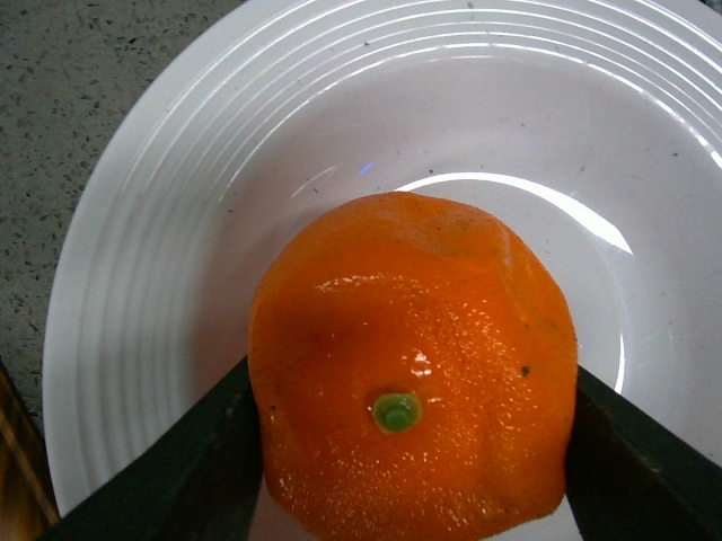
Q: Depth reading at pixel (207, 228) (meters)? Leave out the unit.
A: 0.111
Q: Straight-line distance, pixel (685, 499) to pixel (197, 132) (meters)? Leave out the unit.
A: 0.117
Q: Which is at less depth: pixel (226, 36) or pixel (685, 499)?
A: pixel (685, 499)
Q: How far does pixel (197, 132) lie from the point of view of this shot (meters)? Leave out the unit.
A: 0.110
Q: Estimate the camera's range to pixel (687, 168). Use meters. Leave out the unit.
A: 0.132
